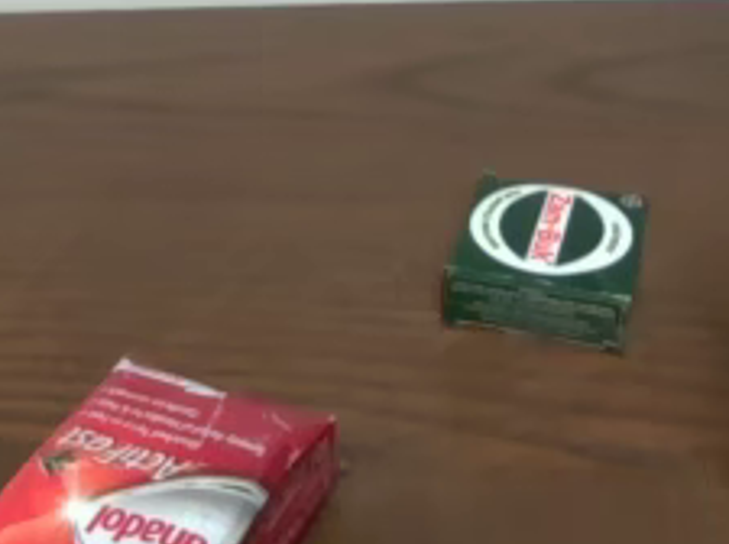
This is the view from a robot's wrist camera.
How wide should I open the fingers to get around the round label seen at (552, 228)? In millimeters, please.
56 mm
